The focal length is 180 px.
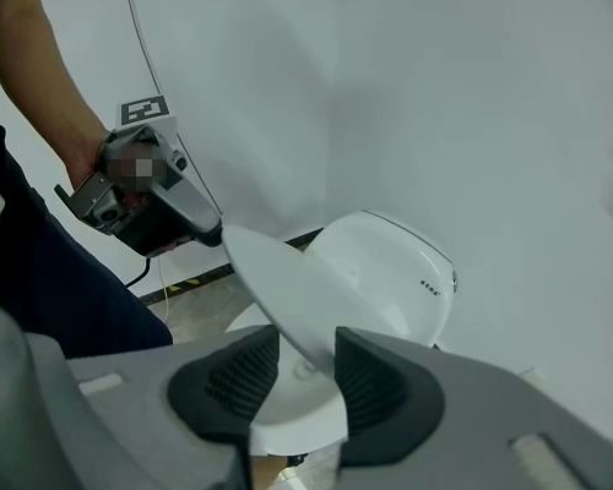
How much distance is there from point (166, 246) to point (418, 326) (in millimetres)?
511

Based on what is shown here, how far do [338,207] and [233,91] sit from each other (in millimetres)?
767

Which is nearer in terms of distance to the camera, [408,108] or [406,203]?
[408,108]

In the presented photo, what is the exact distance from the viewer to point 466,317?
53.7 cm

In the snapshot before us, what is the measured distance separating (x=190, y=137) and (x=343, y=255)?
0.695 m

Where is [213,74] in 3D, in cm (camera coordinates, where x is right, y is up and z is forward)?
(-33.3, 60.4, 46.5)

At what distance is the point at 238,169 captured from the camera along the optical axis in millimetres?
748

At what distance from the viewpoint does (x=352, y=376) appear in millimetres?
88

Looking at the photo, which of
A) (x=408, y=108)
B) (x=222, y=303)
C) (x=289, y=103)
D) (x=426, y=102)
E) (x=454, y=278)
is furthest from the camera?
(x=222, y=303)

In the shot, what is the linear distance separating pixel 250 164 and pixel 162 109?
66.7 centimetres

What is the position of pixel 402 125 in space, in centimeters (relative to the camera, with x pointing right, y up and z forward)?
(33.2, 40.8, 52.0)

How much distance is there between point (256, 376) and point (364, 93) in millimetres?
869

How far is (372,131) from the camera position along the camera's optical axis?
64.1 centimetres

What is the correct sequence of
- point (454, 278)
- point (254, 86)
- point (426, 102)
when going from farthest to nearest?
point (254, 86) → point (426, 102) → point (454, 278)

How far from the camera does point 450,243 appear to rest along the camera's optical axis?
0.533m

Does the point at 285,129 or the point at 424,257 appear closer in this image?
the point at 424,257

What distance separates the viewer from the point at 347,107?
68.5 centimetres

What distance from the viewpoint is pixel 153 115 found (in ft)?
0.434

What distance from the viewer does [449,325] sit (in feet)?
2.026

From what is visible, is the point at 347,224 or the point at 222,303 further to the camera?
the point at 222,303

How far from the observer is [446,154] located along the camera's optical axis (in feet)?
1.441

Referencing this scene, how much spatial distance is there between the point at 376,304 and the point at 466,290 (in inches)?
14.70

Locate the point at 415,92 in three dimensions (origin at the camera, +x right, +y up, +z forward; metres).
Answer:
(0.345, 0.479, 0.426)
